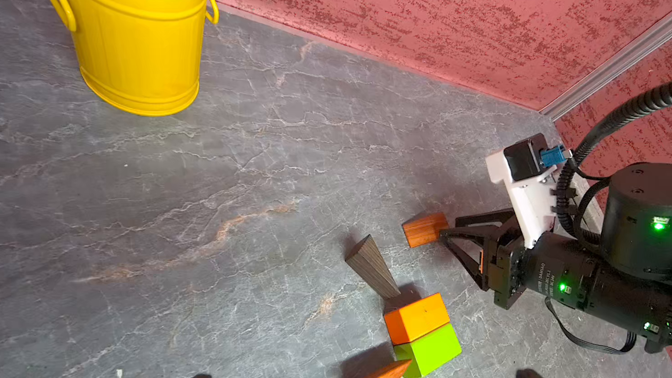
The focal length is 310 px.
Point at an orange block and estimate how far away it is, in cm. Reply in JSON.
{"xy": [418, 319], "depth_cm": 30.5}
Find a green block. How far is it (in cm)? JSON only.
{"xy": [436, 347], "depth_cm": 30.3}
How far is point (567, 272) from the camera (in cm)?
26.9
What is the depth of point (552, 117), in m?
0.833
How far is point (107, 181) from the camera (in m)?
0.243
